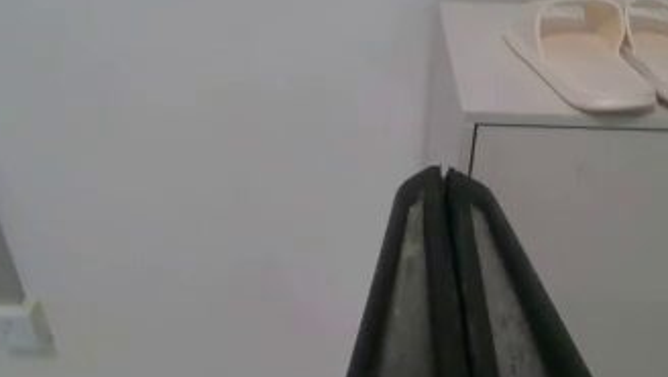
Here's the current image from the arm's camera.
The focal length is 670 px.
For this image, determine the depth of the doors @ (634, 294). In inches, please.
Approximately 20.0 in.
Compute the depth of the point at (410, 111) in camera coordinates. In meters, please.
0.705 m, roughly.
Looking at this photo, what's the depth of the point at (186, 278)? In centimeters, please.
About 82.7 cm from the camera.
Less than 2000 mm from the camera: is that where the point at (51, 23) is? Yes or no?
yes
